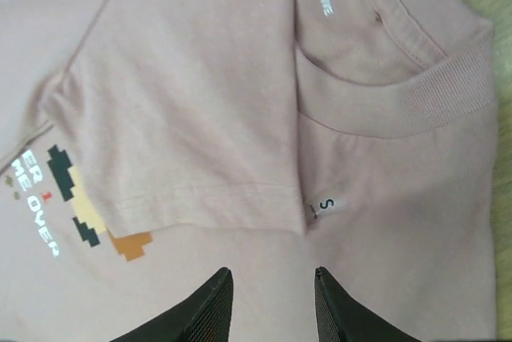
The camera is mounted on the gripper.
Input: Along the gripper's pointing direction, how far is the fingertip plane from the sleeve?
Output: around 20.4 centimeters
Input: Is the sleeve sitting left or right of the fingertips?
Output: left
